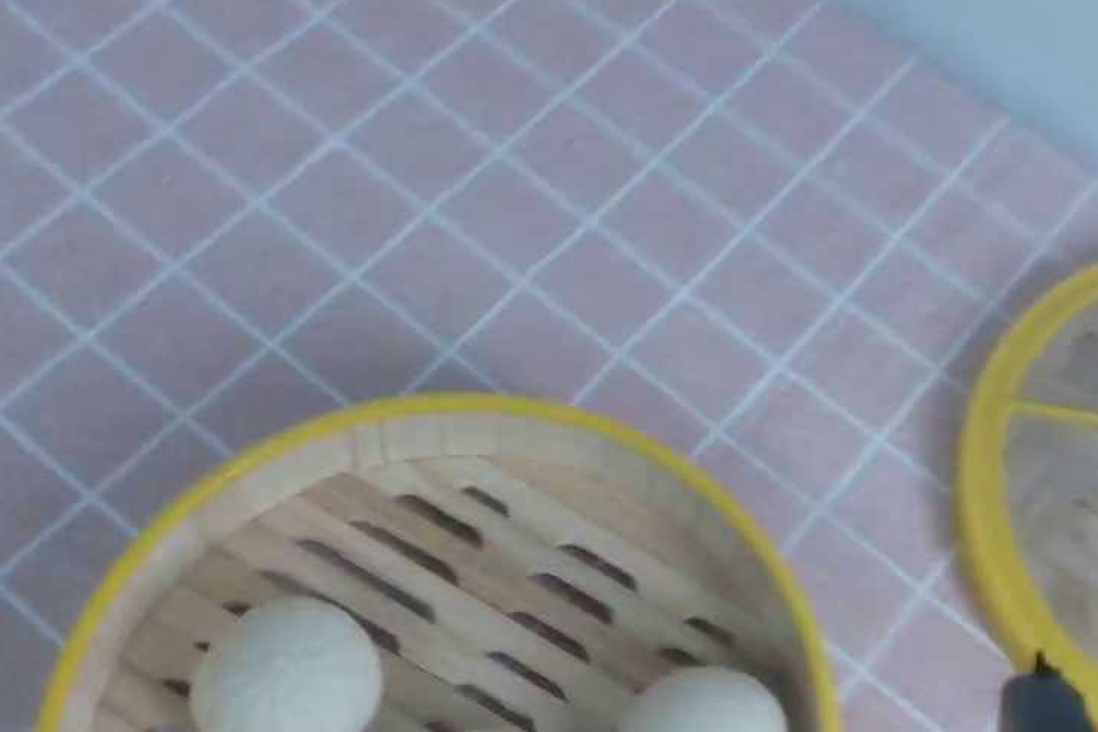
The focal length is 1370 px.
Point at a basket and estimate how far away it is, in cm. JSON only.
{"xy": [544, 564], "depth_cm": 45.5}
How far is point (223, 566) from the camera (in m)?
0.426
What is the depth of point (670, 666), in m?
0.441
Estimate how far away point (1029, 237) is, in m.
0.544
